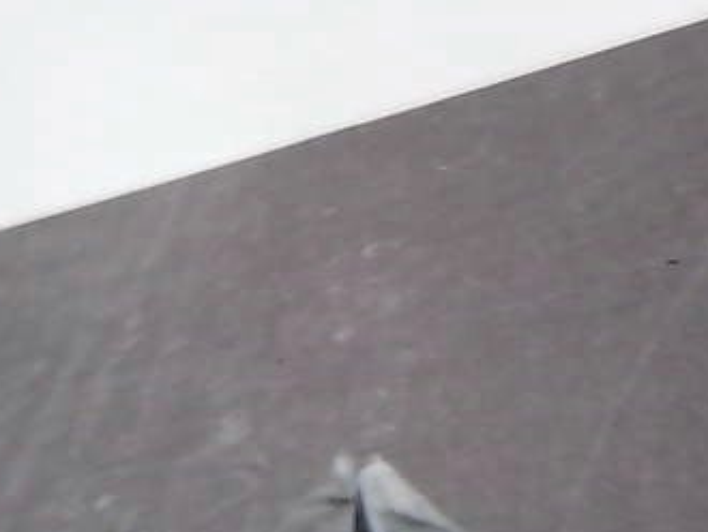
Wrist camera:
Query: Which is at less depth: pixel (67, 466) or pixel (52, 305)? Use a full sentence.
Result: Between pixel (67, 466) and pixel (52, 305), the one more in the foreground is pixel (67, 466).
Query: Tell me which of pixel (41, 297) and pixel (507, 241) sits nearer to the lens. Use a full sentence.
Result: Measured from the camera, the closer of pixel (41, 297) and pixel (507, 241) is pixel (507, 241).
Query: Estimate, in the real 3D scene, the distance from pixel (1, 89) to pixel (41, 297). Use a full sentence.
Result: The segment joining pixel (1, 89) and pixel (41, 297) has a length of 18.7 cm.
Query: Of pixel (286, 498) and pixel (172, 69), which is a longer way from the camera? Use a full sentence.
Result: Of the pair pixel (286, 498) and pixel (172, 69), the one farther out is pixel (172, 69).
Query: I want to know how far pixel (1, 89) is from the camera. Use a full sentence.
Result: The camera's distance to pixel (1, 89) comes out to 78.7 cm.
